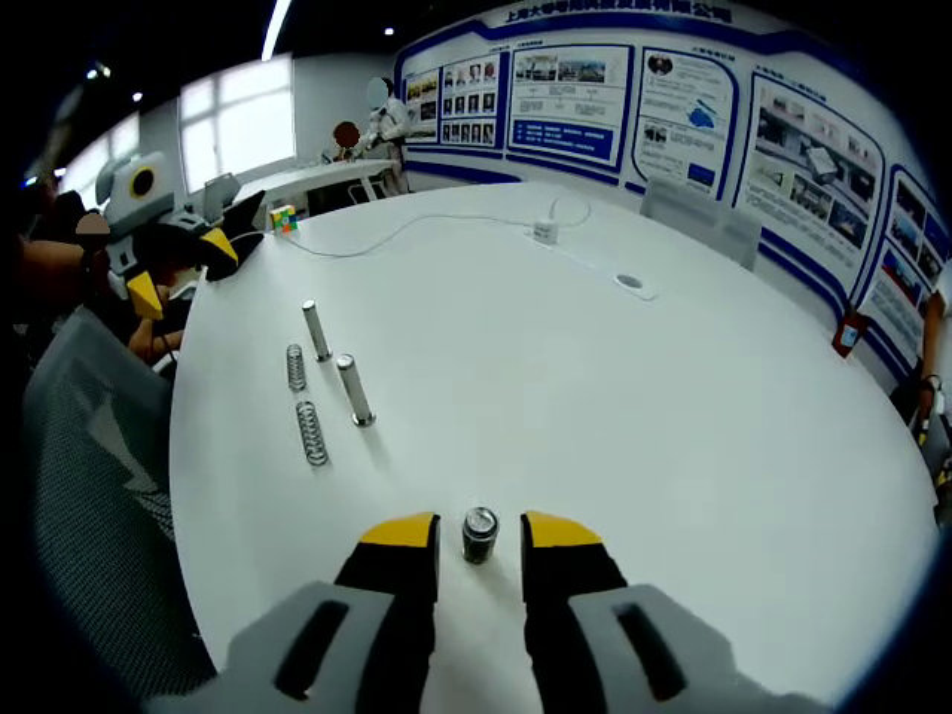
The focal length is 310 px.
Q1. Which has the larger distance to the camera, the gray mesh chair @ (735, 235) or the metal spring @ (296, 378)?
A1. the gray mesh chair

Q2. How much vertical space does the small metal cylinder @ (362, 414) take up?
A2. 5.8 cm

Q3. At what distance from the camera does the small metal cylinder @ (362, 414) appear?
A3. 20.9 cm

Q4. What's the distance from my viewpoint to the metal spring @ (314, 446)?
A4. 18.8 cm

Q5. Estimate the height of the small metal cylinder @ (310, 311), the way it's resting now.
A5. 5.7 cm

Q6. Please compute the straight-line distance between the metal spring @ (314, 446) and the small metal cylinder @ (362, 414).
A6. 4.2 cm

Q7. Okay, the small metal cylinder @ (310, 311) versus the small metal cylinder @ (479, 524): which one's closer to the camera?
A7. the small metal cylinder @ (479, 524)

